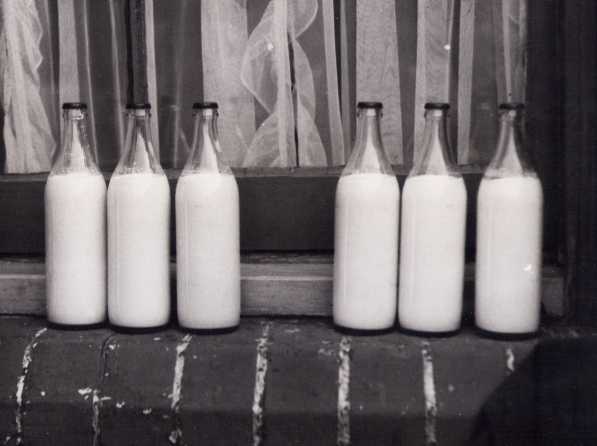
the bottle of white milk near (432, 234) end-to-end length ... 0.3 m
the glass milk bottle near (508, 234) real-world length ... 0.3 m
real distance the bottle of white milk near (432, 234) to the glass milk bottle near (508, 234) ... 0.1 m
